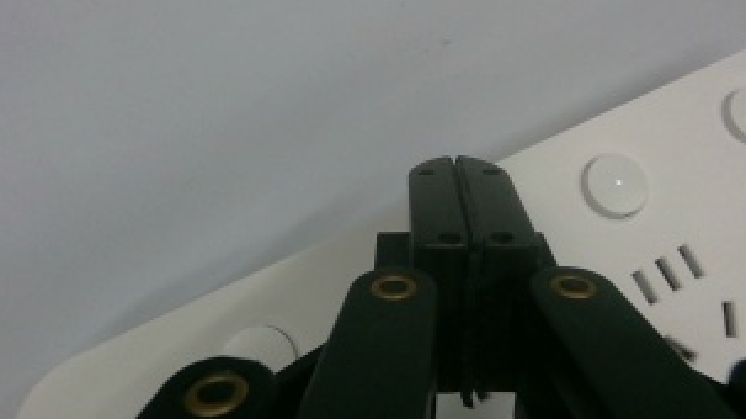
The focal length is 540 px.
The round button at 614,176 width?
0.015 m
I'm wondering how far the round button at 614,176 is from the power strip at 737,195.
0.031 m
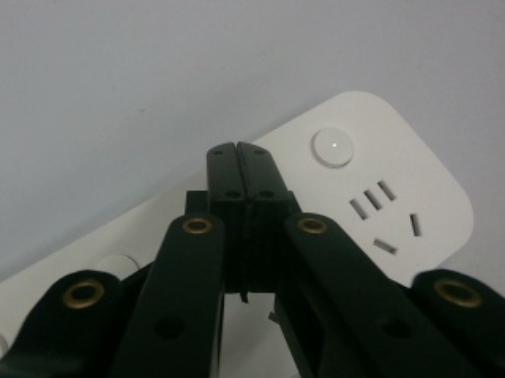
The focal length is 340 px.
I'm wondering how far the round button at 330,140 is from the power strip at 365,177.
0.018 m
